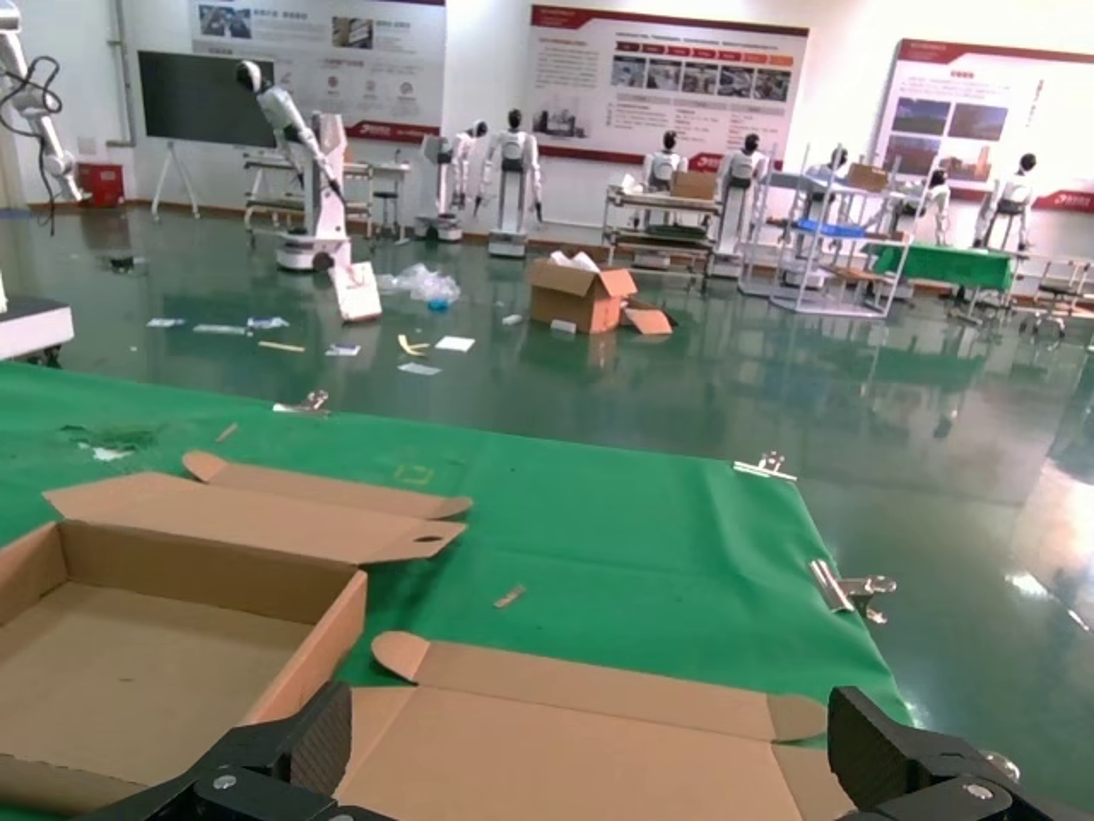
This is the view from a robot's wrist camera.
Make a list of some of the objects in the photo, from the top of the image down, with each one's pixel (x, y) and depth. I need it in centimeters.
red and white poster: [378, 65], 705.1 cm
red and white poster: [602, 84], 693.7 cm
black display board: [199, 98], 698.7 cm
red and white poster: [973, 110], 639.3 cm
white humanoid robot: [517, 147], 704.9 cm
white humanoid robot: [317, 156], 528.7 cm
white humanoid robot: [452, 158], 725.6 cm
white humanoid robot: [660, 166], 697.6 cm
white humanoid robot: [739, 170], 688.3 cm
red box: [103, 183], 719.7 cm
white humanoid robot: [1012, 195], 645.3 cm
white metal rack: [824, 228], 634.6 cm
green covered table: [975, 269], 628.2 cm
clear plastic bag: [421, 283], 512.8 cm
open cardboard box: [588, 300], 439.6 cm
green covered table: [689, 568], 60.7 cm
open cardboard box: [163, 614], 48.5 cm
open cardboard box: [481, 732], 39.9 cm

